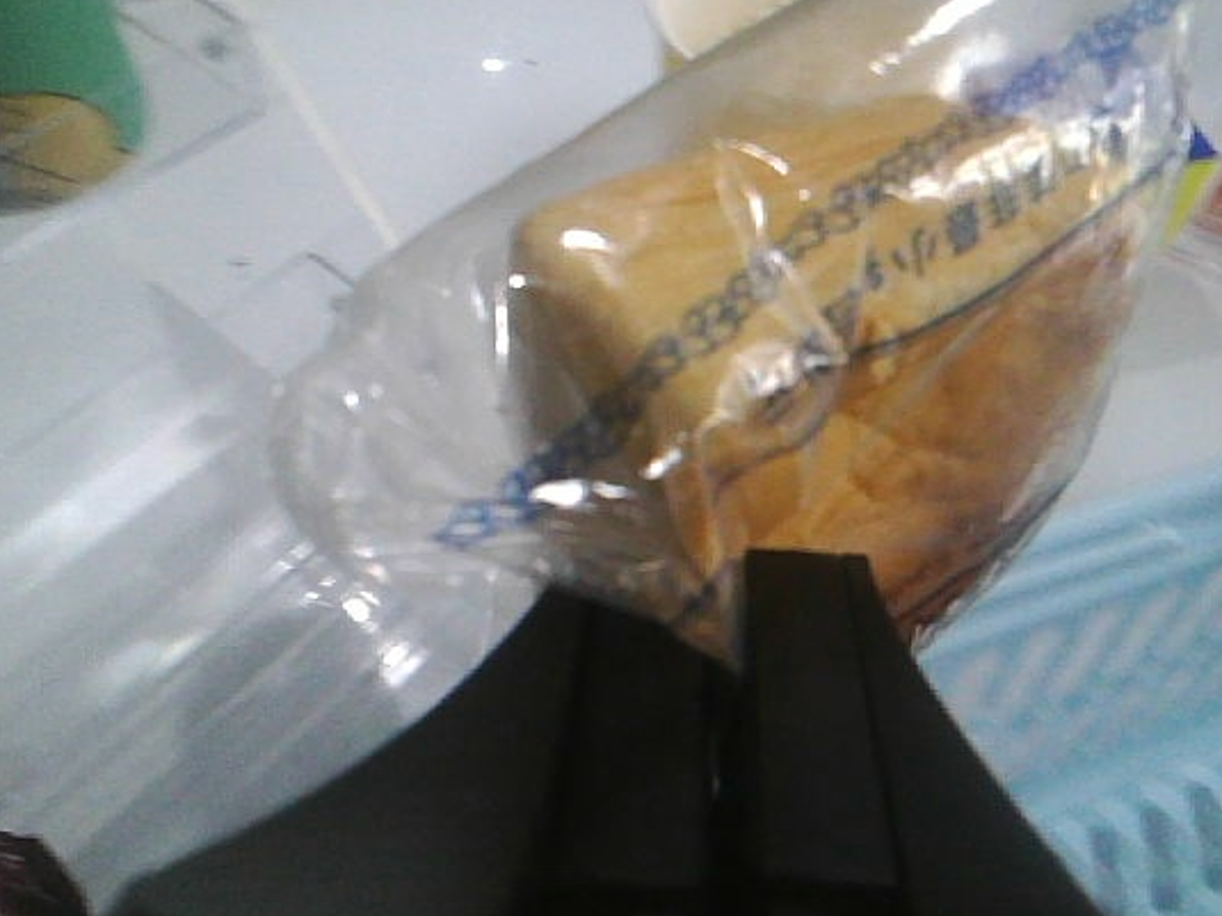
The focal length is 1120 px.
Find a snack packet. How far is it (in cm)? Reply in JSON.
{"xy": [807, 302], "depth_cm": 12.9}
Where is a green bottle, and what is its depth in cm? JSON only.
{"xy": [67, 106], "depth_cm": 29.0}
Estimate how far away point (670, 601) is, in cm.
10.5
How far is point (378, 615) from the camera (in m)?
0.447
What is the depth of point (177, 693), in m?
0.422
